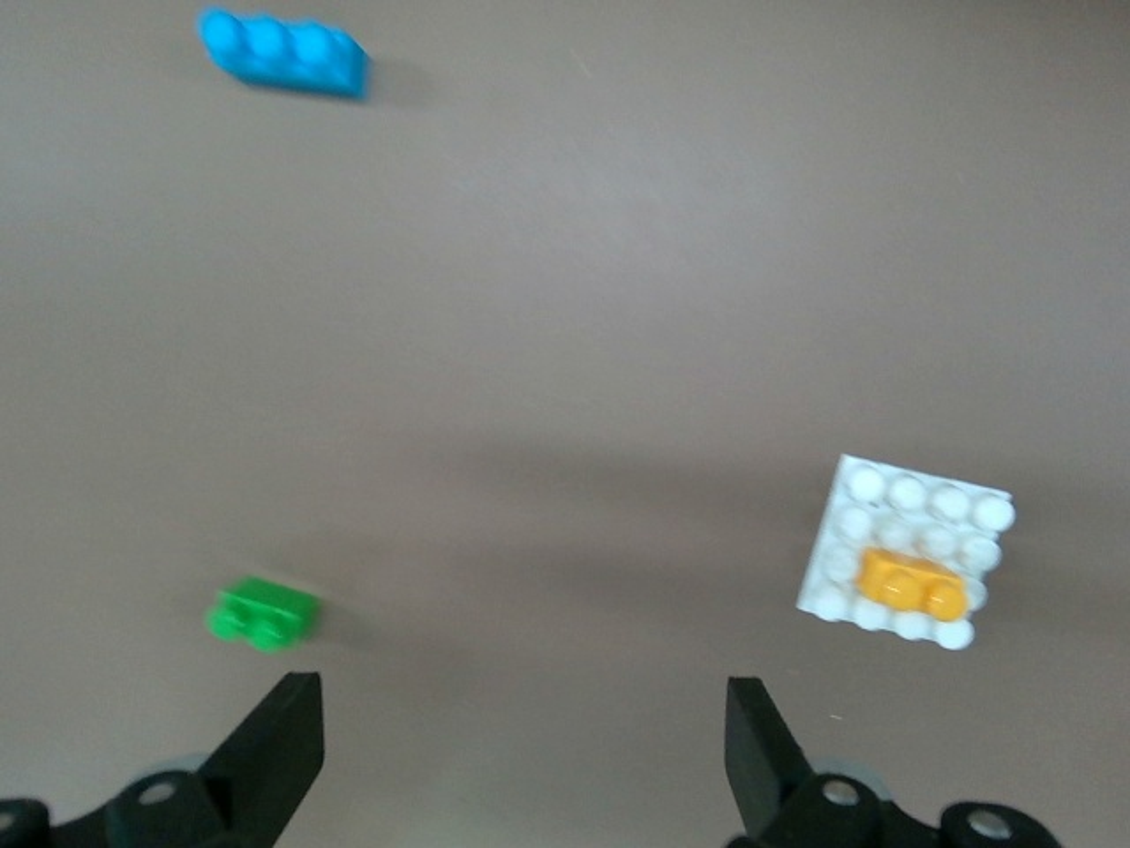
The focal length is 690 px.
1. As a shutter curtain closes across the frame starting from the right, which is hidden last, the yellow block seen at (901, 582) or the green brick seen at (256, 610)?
The green brick
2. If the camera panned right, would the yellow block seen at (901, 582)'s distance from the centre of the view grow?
No
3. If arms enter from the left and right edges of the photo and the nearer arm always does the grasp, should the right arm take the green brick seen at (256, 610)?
No
